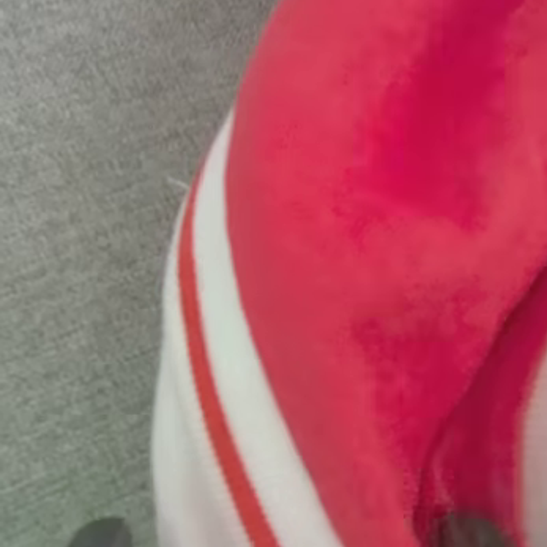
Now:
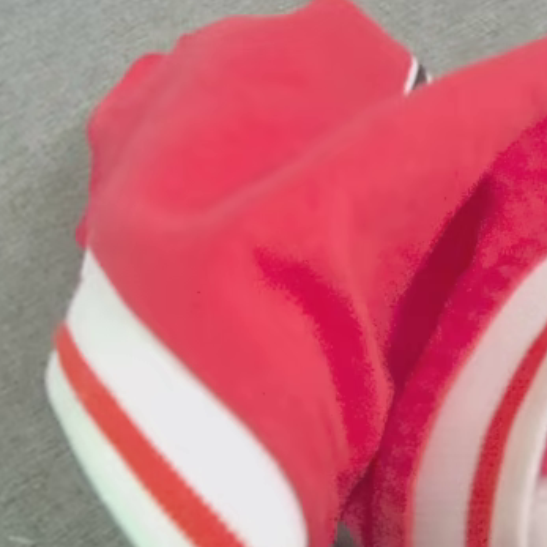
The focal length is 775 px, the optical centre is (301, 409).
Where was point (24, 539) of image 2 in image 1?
[184, 187]
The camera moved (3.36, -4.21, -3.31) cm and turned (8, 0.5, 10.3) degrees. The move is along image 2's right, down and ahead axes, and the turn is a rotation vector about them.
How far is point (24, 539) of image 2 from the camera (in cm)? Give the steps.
Same point in image 1: (184, 187)
Lens distortion: small
Corrected for the turn = (184, 187) rotated by (-8, -0.5, -10.3) degrees = (153, 324)
Disparity in y = 324 - 539 = -215 px
Pixels from centre = 324 - 409 = -85 px
Depth = (focal length * move down - pixels from centre * move ahead) / disparity = (775 * (-4.21) - (-85) * (-3.31)) / (-215) = (-3262.75 - 281.35) / (-215) = -3544.1 / (-215) = 16.5 cm
